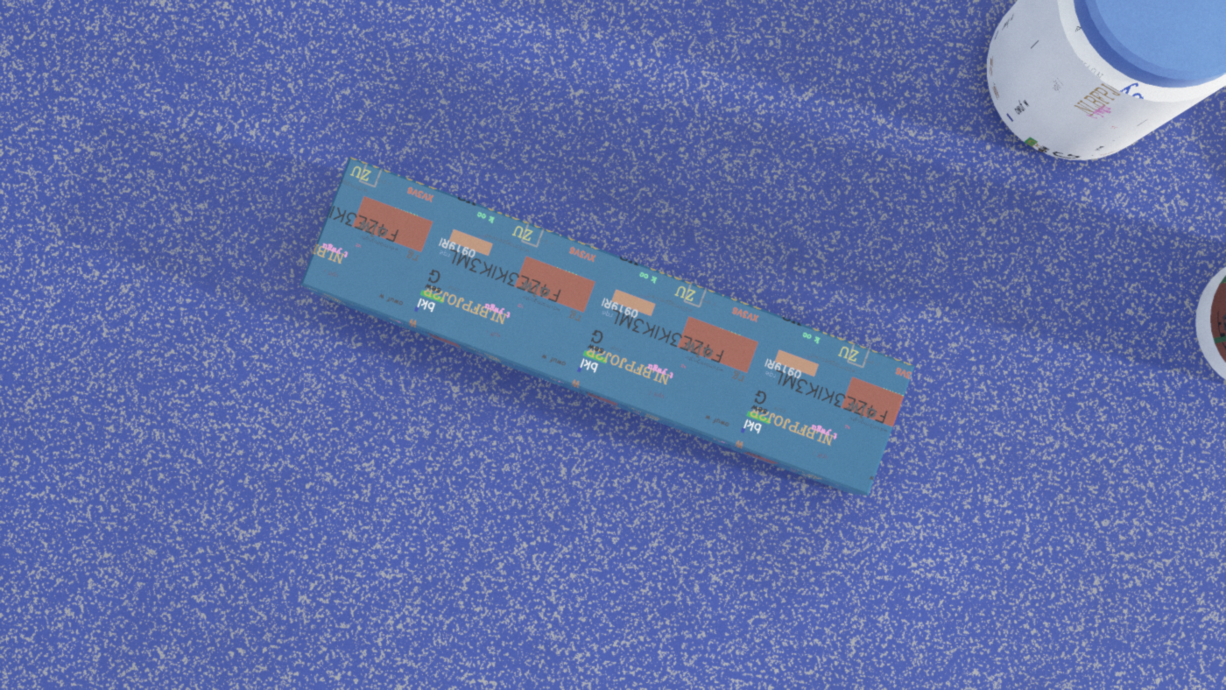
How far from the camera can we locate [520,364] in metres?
0.572

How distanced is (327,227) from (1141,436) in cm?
28.3

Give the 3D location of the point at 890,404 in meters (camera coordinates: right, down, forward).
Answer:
(0.088, 0.019, 0.571)

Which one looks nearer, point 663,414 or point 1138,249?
point 663,414

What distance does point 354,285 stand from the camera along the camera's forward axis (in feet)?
1.880

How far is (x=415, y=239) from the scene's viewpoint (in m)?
0.574

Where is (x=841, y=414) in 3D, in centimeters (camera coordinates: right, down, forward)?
(7.3, 2.2, 57.1)

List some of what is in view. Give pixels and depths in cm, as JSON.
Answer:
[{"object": "box", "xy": [608, 327], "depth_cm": 57.2}]

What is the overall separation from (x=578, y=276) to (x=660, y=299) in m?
0.027

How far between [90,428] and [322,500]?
0.272ft

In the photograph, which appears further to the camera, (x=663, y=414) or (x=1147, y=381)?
(x=1147, y=381)

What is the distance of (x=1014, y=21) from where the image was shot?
1.886ft

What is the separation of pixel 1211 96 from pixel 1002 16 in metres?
0.077

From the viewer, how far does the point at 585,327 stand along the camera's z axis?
572 millimetres

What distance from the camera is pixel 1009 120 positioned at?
0.606 metres

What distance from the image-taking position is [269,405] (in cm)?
61.0

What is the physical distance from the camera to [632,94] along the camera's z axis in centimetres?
61.8
